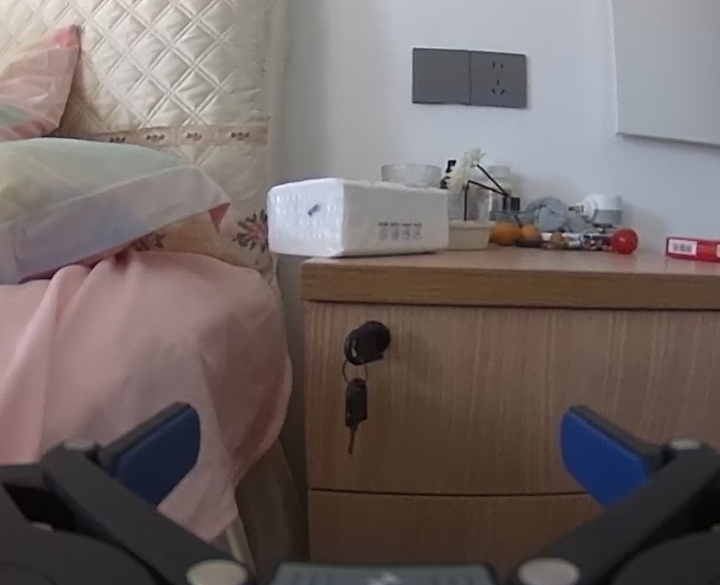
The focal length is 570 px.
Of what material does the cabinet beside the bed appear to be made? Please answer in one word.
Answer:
Wood
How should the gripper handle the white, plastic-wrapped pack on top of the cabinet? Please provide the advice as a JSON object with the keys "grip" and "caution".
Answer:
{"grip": "Close gently on opposite sides of the pack.", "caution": "Avoid crushing the soft pack or tearing its wrapping."}
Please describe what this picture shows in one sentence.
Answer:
The picture shows two gripper fingers with blue pads facing a bedside cabinet that has keys at its lock and various small items on top, next to a bed with pink bedding.
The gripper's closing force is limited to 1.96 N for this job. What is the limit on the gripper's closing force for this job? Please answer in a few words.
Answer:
1.96 N
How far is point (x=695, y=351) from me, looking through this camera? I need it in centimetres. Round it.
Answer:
36 cm.
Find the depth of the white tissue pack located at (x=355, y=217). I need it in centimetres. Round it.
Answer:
42 cm.
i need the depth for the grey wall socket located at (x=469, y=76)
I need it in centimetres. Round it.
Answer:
78 cm.
